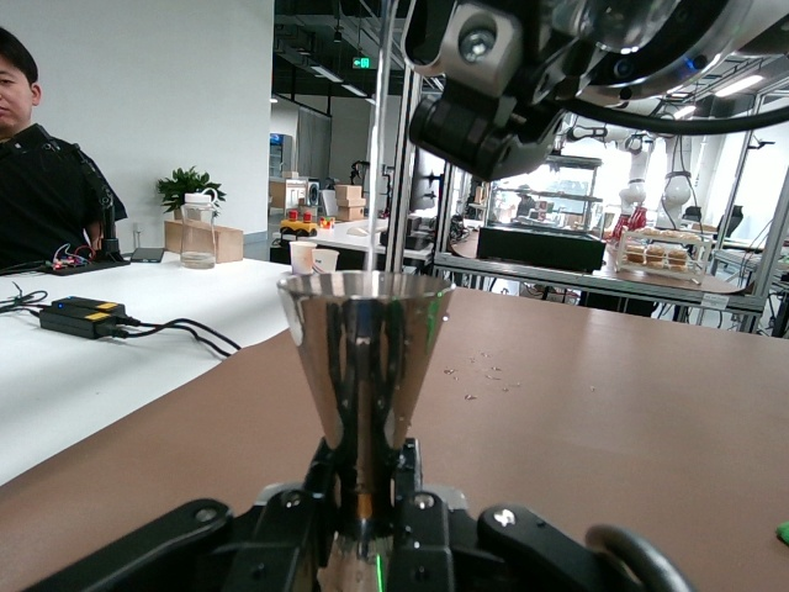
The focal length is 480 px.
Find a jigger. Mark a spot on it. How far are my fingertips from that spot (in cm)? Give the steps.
Where the fingertips would meet: at (368, 482), depth ≈ 16.4 cm
Jigger: at (365, 327), depth ≈ 10.5 cm
Ahead = object depth - fingertip depth = 10.5 - 16.4 = -5.9 cm
Right of the fingertips ≈ 0.3 cm
Down from the fingertips ≈ -5.7 cm
Straight-line distance = sqrt(ahead^2 + right^2 + down^2) = sqrt((-5.9)^2 + 0.3^2 + (-5.7)^2) = 8.2 cm
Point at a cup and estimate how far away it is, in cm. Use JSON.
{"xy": [324, 258], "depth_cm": 125.4}
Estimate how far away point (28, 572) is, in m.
0.312
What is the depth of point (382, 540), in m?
0.127
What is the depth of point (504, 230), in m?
1.909
